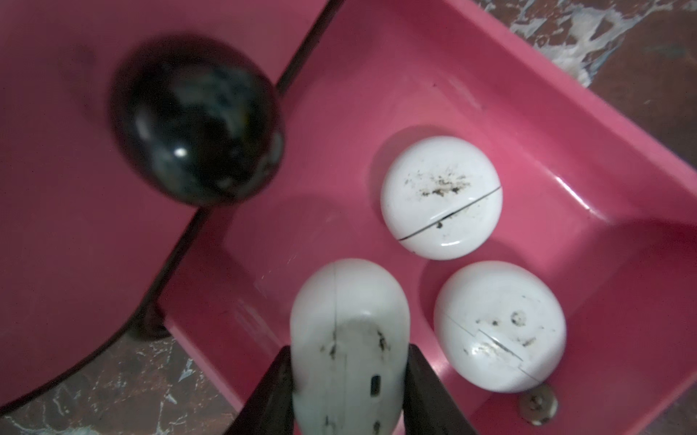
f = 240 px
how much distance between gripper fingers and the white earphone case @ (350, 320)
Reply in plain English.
It measures 1.3 in.
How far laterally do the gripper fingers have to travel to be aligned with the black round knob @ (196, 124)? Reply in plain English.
Maybe 1.0 in to the left.
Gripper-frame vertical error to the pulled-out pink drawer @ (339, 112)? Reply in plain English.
Offset is 3.0 in up.
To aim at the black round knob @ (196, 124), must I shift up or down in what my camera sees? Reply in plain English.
Up, in its own frame.
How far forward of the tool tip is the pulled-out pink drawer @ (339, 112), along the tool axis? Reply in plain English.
2.9 in forward.
